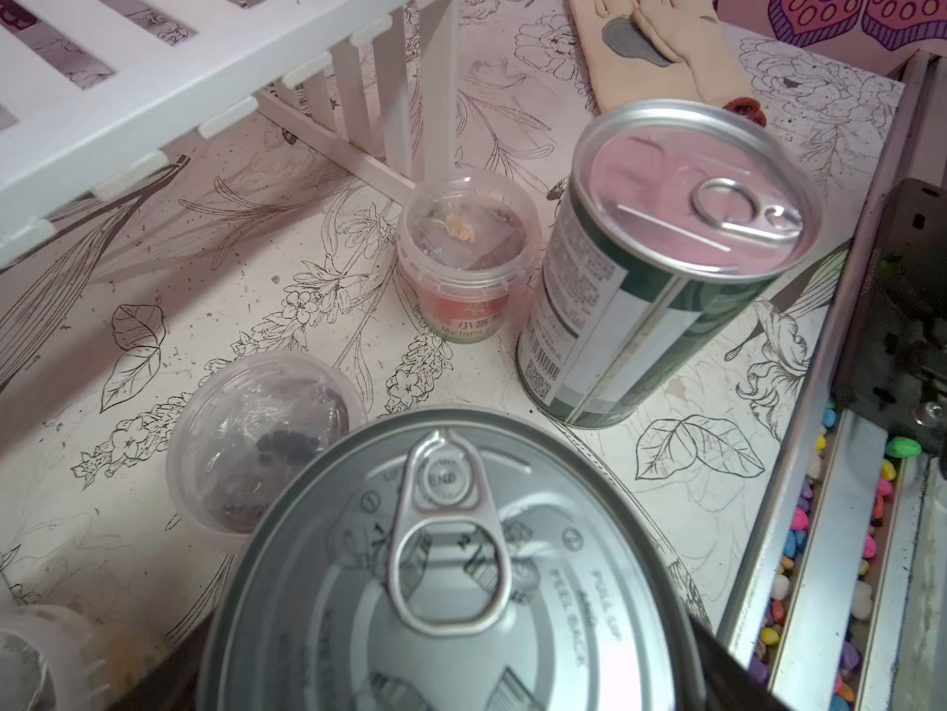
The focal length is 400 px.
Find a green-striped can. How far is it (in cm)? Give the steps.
Pixel: (691, 205)
Edge pixels: (571, 175), (713, 336)
Span in pixels = √((713 − 571)² + (336 − 175)²) = 215 px
Real span ≈ 6.9 cm
Depth = focal length × real span ÷ span in pixels = 400 × 6.9 ÷ 215 = 12.8 cm
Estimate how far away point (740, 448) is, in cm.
20.7
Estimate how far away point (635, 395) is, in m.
0.174
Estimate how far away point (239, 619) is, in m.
0.063
